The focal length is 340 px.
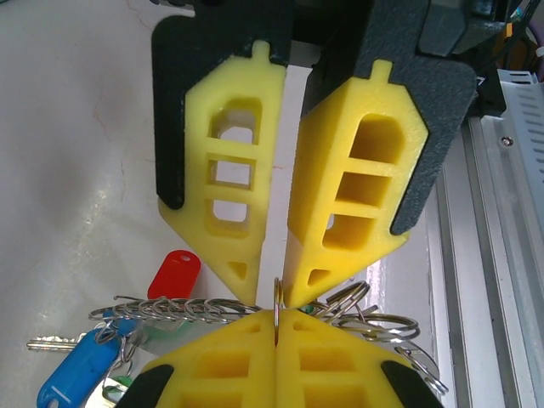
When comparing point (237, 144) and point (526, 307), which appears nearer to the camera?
point (237, 144)

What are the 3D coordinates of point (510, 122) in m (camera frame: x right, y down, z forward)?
(0.215, -0.073, 0.299)

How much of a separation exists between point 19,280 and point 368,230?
0.215 m

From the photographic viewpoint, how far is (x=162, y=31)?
0.200 ft

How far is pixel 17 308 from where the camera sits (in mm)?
192

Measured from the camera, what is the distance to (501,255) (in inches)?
9.30

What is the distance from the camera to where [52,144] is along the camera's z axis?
0.805 feet

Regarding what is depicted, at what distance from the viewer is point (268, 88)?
6.6 centimetres

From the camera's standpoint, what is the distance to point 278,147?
0.866ft

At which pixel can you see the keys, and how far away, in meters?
(72, 378), 0.164 meters

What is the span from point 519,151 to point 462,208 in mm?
88

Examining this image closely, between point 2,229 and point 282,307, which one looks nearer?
point 282,307

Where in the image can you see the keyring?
(276, 308)

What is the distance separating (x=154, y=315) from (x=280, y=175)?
0.139 m

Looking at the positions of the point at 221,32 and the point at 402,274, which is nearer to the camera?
the point at 221,32

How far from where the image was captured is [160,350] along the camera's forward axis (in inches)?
7.30

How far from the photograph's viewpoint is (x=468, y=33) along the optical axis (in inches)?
2.49

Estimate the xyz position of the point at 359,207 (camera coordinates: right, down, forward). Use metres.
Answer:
(0.020, 0.001, 0.078)

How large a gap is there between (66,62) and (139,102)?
0.081 m
